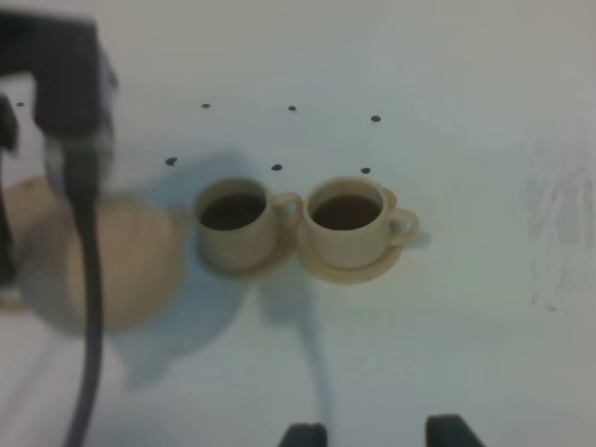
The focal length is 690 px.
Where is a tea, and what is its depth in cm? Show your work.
Pixel: (344, 210)
Edge pixels: (314, 212), (380, 212)
Span in the image = 380 - 314 = 66 px
True span ~ 4.0 cm
Distance from the camera = focal length * true span / span in the image = 690 * 4.0 / 66 = 41.8 cm
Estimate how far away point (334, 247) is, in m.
0.400
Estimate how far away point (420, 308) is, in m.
0.403
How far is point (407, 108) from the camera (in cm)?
52.4
